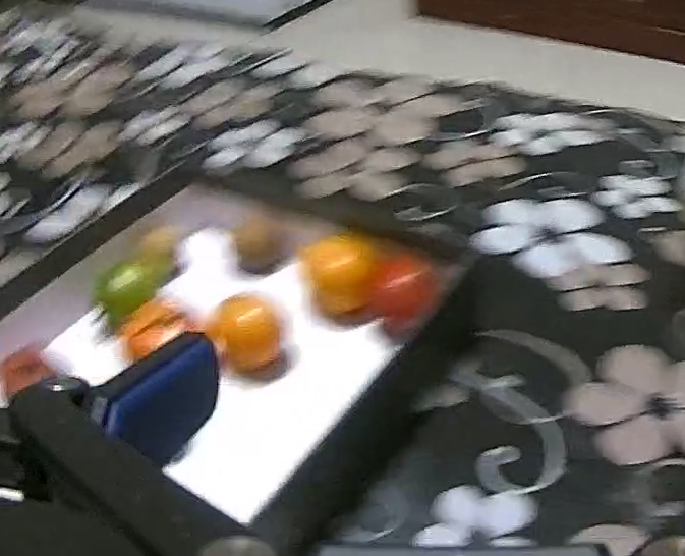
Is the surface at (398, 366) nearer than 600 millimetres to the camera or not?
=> yes
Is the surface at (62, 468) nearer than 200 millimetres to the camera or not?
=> yes
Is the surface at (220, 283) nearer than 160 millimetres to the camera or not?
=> no
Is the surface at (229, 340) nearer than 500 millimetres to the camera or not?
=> yes
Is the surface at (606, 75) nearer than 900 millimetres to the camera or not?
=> no
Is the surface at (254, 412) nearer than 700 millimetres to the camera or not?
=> yes
